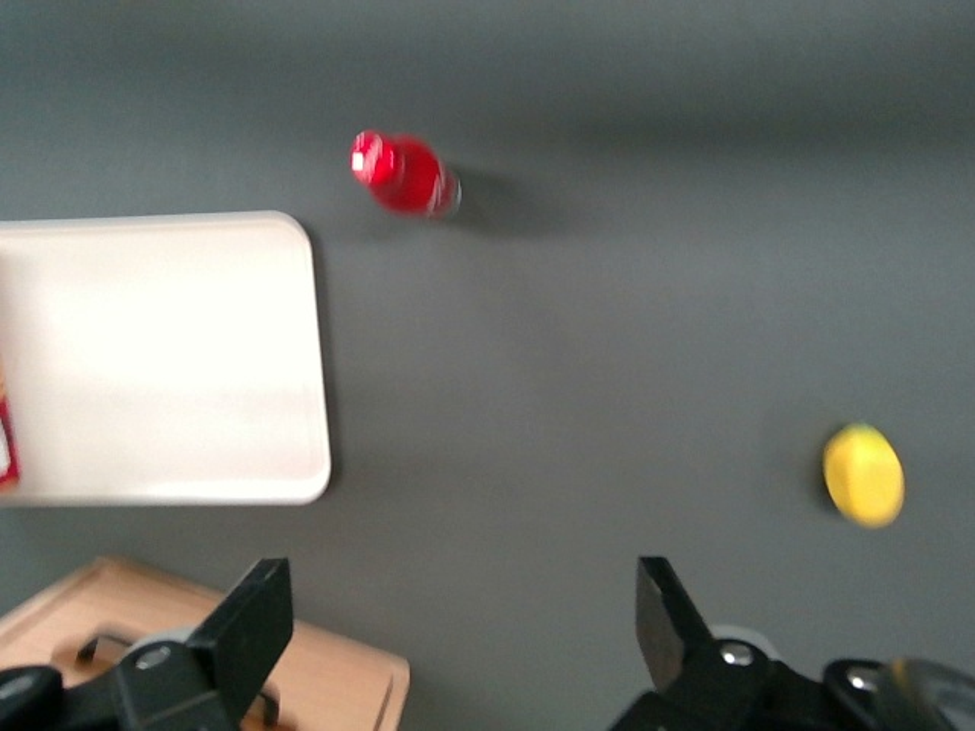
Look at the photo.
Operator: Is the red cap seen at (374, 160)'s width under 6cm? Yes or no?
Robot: yes
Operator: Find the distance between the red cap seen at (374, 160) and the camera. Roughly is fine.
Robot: 33cm
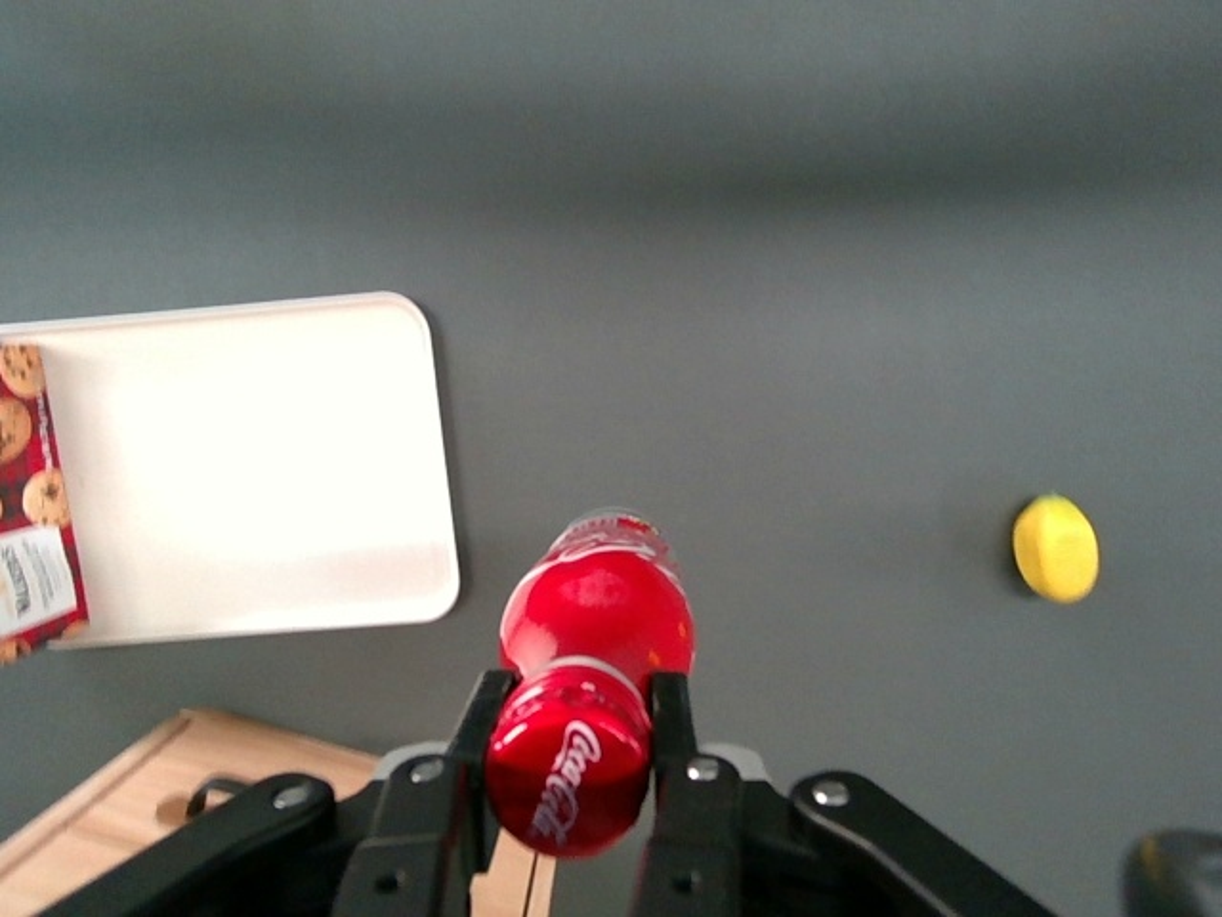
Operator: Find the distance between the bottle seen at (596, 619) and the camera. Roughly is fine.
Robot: 16cm
